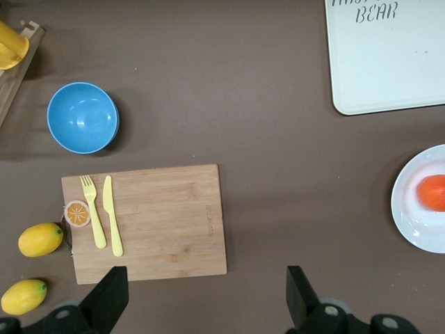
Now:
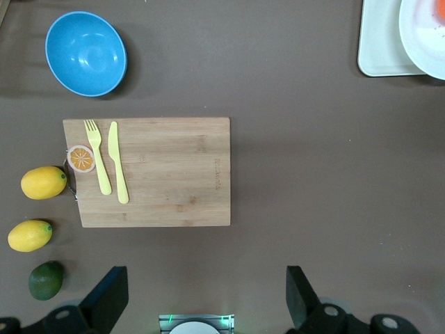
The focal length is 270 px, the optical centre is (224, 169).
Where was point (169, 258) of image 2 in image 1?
[166, 314]
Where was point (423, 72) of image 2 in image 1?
[395, 108]
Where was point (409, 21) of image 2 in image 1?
[373, 65]
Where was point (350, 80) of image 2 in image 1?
[329, 120]
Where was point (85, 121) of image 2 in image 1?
[82, 177]
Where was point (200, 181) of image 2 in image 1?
[193, 228]
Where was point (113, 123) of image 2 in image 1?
[108, 177]
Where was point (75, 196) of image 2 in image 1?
[71, 252]
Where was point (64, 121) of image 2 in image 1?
[62, 178]
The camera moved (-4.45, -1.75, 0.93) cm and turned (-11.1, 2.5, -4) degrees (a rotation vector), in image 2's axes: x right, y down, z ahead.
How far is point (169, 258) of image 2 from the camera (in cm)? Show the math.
Same point in image 1: (166, 314)
Lens distortion: small
Without the rotation = (166, 314) rotated by (11.1, -2.5, 4) degrees = (151, 249)
Disparity in x = 151 − 169 = -18 px
Pixels from centre = 151 − 224 = -73 px
Depth = (focal length × move right − pixels from centre × move ahead) ÷ disparity = (270 × (-4.45) − (-73) × 0.93) ÷ (-18) = (-1201.5 − (-67.89)) ÷ (-18) = -1133.61 ÷ (-18) = 63.0 cm
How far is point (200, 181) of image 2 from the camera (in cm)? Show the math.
Same point in image 1: (193, 228)
Lens distortion: small
Without the rotation = (193, 228) rotated by (11.1, -2.5, 4) degrees = (180, 172)
Disparity in x = 180 − 200 = -20 px
Pixels from centre = 180 − 224 = -44 px
Depth = (focal length × move right − pixels from centre × move ahead) ÷ disparity = (270 × (-4.45) − (-44) × 0.93) ÷ (-20) = (-1201.5 − (-40.92)) ÷ (-20) = -1160.58 ÷ (-20) = 58.0 cm
